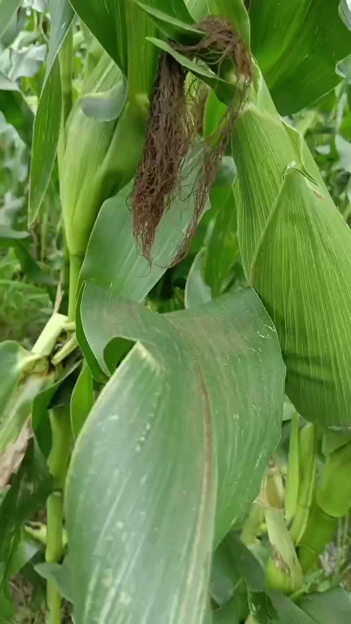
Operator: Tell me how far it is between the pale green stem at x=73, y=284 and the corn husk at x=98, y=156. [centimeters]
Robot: 15.0 cm
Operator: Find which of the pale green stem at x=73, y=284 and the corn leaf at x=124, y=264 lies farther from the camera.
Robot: the pale green stem
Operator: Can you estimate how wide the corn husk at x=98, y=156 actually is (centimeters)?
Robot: 6.8 cm
